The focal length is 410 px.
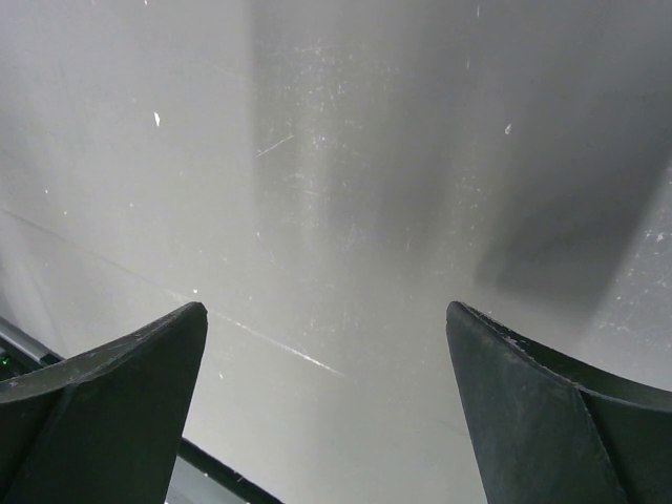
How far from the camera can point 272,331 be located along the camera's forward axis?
0.241m

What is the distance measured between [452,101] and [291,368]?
17.6 centimetres

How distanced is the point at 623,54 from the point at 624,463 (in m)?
0.104

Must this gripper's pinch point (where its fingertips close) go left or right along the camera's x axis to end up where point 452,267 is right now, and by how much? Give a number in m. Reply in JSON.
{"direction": "right", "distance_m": 0.050}

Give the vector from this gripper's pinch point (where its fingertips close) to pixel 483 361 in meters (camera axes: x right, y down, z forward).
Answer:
(0.044, 0.009, -0.036)

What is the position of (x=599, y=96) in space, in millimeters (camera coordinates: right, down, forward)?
(75, -45, 116)

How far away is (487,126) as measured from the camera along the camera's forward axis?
13.4 centimetres

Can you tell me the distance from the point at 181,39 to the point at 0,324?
51.7 centimetres

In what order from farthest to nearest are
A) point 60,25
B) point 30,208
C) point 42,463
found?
point 30,208, point 60,25, point 42,463

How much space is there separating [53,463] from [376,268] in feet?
0.444

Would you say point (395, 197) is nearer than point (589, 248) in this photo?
No

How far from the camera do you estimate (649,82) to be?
0.109 metres

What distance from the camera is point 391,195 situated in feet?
0.535

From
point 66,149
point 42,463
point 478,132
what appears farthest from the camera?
point 66,149

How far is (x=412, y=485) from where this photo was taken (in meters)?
0.242

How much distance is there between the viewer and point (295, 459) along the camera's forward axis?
29.7 centimetres

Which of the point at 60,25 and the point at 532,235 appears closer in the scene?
the point at 532,235

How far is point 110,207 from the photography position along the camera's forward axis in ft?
0.876

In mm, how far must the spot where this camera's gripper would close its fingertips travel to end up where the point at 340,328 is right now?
65

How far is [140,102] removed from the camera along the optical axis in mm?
210

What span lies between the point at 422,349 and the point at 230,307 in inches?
4.77

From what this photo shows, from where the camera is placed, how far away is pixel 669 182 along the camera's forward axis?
0.117 metres

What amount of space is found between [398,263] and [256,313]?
0.102 metres

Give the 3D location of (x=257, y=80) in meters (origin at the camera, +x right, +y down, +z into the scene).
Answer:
(-0.032, -0.072, 0.169)

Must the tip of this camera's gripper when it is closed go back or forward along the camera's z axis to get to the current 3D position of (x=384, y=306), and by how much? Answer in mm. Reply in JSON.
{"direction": "forward", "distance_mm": 41}

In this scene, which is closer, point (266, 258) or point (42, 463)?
point (42, 463)

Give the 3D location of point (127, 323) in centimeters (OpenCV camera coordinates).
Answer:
(-17.0, 5.6, 33.3)
